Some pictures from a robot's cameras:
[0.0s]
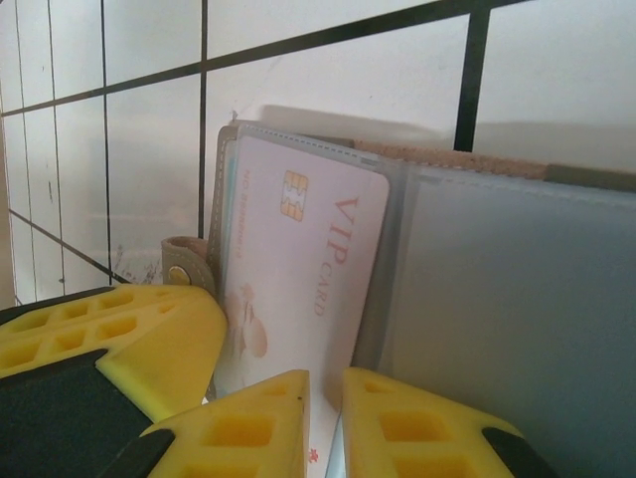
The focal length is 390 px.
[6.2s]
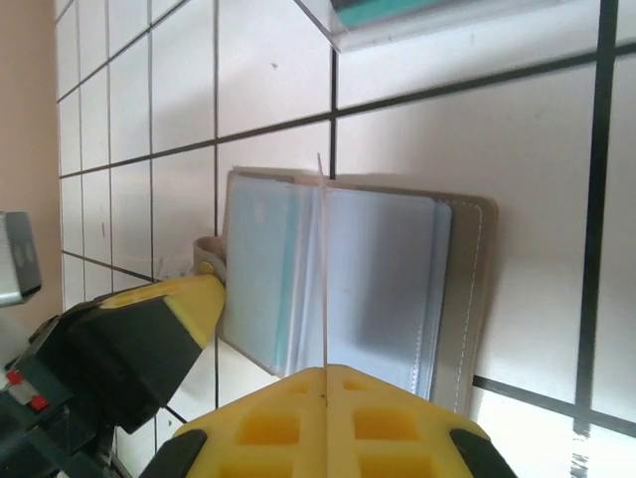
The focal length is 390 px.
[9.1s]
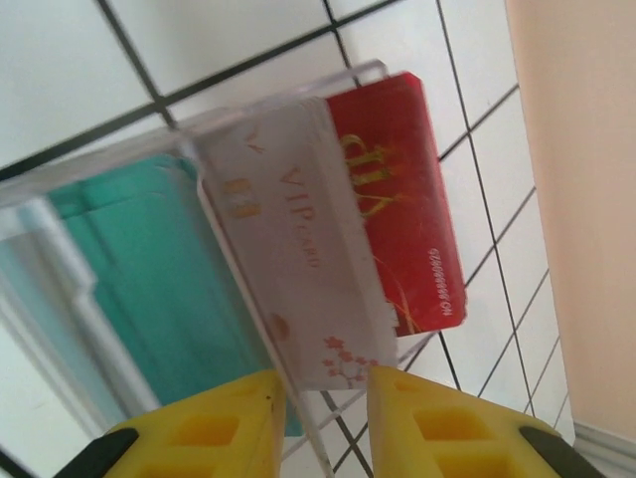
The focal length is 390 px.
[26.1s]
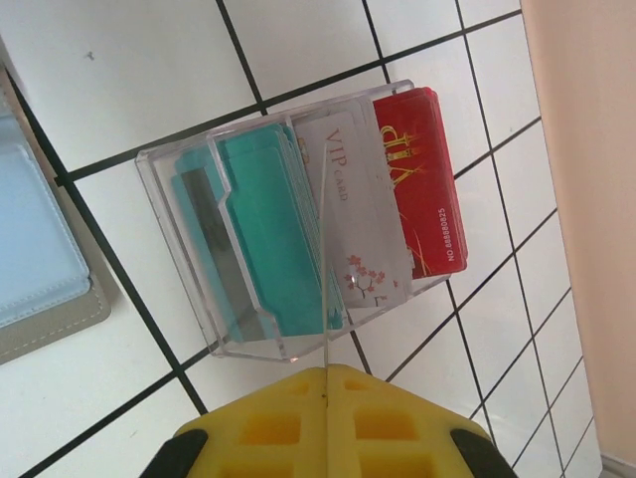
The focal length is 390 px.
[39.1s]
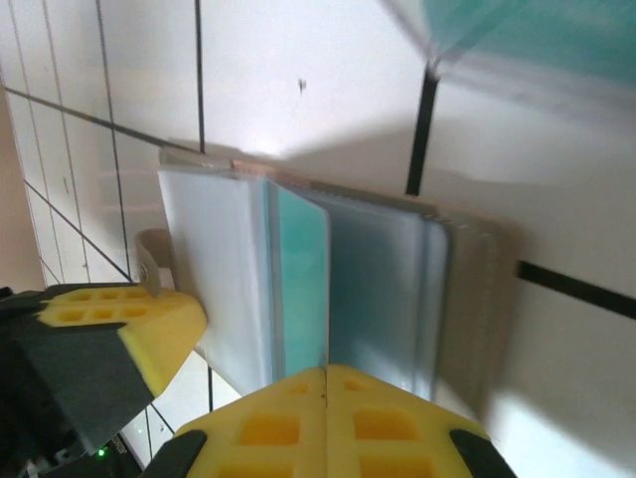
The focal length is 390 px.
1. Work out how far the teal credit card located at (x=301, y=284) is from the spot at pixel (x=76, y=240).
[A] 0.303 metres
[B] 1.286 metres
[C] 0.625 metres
[A]
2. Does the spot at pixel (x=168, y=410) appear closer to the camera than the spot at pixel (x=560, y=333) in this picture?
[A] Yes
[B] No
[B]
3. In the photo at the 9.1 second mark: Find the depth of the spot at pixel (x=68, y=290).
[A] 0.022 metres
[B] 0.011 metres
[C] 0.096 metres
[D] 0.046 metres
[C]
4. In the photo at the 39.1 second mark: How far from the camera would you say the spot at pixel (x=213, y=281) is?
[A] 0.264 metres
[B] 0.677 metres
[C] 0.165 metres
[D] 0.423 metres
[C]
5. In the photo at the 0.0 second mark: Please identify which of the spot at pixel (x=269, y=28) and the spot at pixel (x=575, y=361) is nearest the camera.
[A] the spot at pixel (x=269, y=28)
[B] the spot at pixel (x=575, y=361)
[B]
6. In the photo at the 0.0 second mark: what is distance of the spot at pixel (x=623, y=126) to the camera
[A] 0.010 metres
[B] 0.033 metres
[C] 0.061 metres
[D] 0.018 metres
[C]
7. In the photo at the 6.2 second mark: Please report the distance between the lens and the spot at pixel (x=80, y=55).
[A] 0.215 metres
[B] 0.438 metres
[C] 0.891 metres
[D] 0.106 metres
[B]
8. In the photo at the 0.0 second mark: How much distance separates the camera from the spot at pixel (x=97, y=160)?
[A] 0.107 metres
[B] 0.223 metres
[B]
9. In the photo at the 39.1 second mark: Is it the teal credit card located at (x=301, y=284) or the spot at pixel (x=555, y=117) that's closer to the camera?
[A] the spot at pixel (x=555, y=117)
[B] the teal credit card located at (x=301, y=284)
[A]
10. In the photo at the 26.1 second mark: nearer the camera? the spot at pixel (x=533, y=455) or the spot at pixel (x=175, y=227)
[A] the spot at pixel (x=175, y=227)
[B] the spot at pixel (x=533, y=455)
[A]
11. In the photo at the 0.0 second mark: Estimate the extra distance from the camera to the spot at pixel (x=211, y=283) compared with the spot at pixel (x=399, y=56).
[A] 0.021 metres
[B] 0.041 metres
[B]
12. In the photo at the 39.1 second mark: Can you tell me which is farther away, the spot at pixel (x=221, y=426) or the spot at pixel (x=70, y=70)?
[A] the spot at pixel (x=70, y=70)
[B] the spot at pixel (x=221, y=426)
[A]
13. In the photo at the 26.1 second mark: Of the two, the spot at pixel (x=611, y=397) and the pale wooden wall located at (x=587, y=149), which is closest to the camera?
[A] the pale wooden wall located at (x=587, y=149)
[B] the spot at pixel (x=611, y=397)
[A]
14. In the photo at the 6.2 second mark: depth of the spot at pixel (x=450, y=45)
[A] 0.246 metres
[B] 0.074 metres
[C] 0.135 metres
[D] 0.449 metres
[C]
